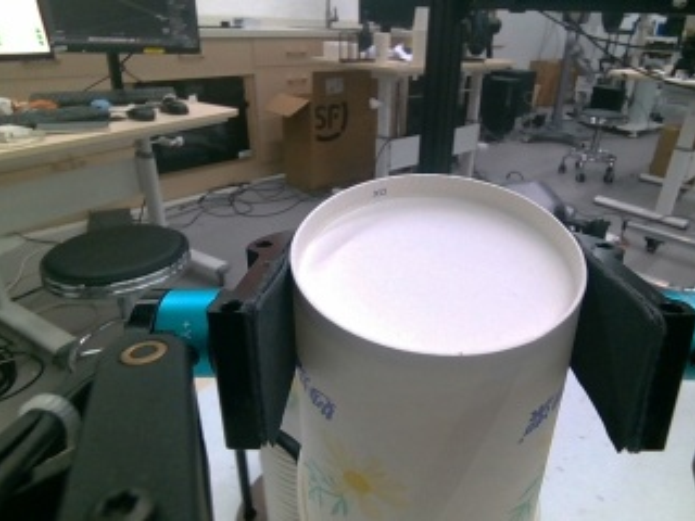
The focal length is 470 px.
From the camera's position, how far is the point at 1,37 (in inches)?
52.76

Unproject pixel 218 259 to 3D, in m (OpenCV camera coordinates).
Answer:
(-0.504, -0.004, 1.904)

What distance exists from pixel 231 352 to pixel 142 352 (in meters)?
0.01

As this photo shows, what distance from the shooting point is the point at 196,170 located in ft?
8.81

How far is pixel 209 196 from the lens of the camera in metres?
2.71

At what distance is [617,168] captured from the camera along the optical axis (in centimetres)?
325.7

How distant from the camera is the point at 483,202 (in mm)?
100

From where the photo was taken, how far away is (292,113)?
248.7cm

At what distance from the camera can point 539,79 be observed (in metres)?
4.34

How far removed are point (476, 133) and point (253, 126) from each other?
1.32 m

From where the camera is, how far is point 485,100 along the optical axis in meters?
3.81

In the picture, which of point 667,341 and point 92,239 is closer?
point 667,341

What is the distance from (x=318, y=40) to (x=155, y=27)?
1464mm

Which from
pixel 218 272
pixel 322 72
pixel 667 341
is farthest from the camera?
pixel 322 72

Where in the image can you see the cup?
(437, 359)

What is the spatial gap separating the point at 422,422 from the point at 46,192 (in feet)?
6.19

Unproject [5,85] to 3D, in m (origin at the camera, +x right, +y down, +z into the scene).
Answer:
(-1.342, -0.689, 1.963)
